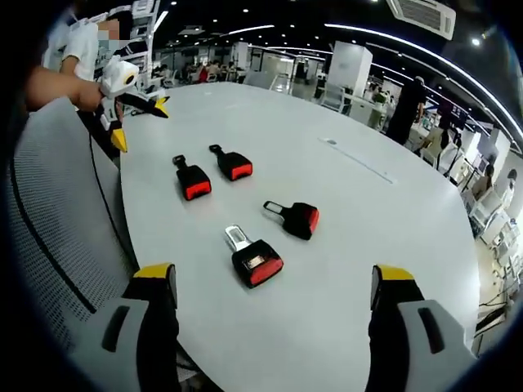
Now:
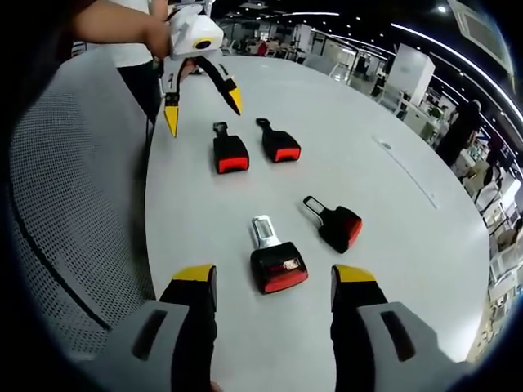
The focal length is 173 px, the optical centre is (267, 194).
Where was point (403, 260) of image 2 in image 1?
[368, 233]
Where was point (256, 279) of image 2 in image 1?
[241, 277]
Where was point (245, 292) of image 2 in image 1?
[236, 290]
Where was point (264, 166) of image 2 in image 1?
[224, 185]
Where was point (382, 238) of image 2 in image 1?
[342, 220]
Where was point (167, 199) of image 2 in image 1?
[149, 230]
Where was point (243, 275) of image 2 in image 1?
[229, 276]
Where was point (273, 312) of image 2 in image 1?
[264, 300]
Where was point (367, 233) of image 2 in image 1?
[326, 220]
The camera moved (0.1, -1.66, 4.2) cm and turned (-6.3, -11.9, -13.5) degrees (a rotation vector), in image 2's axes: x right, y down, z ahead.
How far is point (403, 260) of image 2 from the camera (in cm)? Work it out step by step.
Match in image 1: (368, 233)
Lens distortion: too large to triangulate
Estimated depth ≈ 21.4 cm
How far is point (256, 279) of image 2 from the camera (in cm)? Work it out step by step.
Match in image 1: (241, 277)
Lens distortion: too large to triangulate
Estimated depth ≈ 17.4 cm
